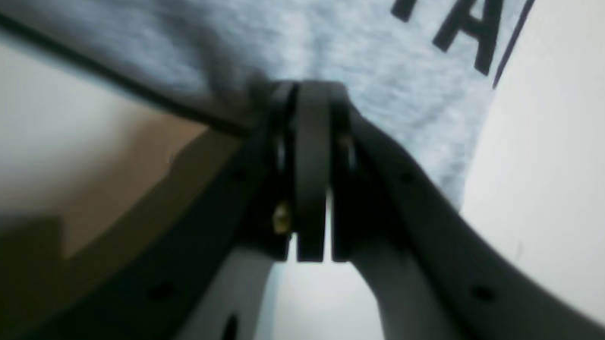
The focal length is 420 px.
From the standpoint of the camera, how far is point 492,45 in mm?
151

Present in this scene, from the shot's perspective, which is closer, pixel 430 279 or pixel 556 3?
pixel 430 279

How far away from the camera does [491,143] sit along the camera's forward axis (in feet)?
0.533

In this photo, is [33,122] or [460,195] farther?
[460,195]

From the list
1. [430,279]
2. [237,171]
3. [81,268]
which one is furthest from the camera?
[81,268]

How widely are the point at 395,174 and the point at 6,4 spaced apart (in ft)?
0.333

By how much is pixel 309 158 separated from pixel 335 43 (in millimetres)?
55

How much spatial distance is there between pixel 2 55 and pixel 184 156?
5.1cm

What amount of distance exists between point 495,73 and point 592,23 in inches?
2.51

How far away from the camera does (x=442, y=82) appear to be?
145mm

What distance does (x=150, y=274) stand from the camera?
62mm

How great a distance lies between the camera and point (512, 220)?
17.1 centimetres

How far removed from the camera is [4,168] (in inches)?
4.34

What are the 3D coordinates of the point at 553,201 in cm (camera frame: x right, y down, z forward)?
(11.0, 1.4, 17.7)

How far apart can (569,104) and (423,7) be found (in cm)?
8.7

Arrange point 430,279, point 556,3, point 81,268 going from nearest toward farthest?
point 430,279, point 81,268, point 556,3

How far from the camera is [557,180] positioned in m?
0.177

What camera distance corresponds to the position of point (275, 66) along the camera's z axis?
123 millimetres

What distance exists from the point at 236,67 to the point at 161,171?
37 mm

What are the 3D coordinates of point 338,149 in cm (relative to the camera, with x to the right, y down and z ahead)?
(0.8, -0.5, 9.2)

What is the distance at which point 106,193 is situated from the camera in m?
0.118

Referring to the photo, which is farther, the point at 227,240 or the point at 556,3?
the point at 556,3

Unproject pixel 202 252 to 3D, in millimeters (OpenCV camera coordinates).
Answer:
(-15, 13, 66)
